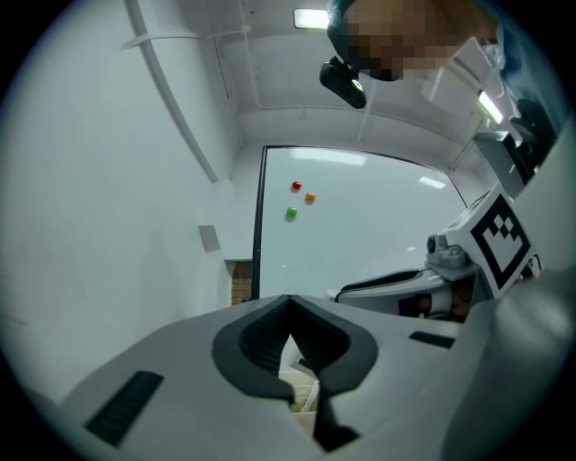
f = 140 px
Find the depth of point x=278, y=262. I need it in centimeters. about 31.2 centimeters
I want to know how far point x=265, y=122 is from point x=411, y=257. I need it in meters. about 1.957 meters
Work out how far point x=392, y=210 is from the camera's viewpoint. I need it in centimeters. about 38.4 centimeters
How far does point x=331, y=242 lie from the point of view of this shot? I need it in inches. about 13.2 inches
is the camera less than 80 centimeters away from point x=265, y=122 no
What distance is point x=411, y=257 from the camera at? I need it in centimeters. about 31.5 centimeters
